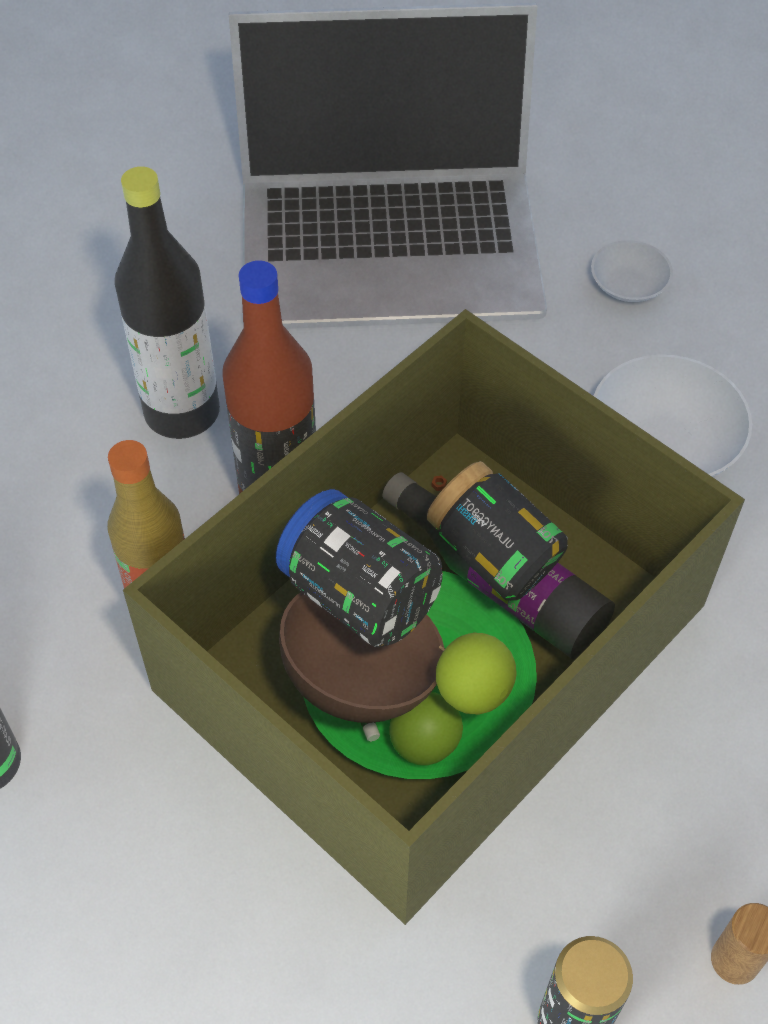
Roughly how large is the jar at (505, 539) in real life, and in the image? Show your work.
Real span ≈ 11.1 cm
Edges: (448, 483), (544, 576)
Apparent span = sqrt((544 - 448)^2 + (576 - 483)^2) = 134 px
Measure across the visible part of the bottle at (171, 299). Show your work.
Real span ≈ 7.4 cm
Edges: (120, 310), (202, 294)
Apparent span = sqrt((202 - 120)^2 + (310 - 294)^2) = 84 px
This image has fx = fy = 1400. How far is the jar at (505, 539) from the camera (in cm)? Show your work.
Depth = focal length * real span / apparent span = 1400 * 11.1 / 134 = 116.0 cm
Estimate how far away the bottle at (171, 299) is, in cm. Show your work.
Depth = focal length * real span / apparent span = 1400 * 7.4 / 84 = 123.3 cm
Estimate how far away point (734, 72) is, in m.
1.687
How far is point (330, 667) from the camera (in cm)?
115.2
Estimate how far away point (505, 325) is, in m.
1.456
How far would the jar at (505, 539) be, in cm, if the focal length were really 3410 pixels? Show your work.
Depth = focal length * real span / apparent span = 3410 * 11.1 / 134 = 282.5 cm
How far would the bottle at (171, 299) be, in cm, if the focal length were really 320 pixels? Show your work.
Depth = focal length * real span / apparent span = 320 * 7.4 / 84 = 28.2 cm
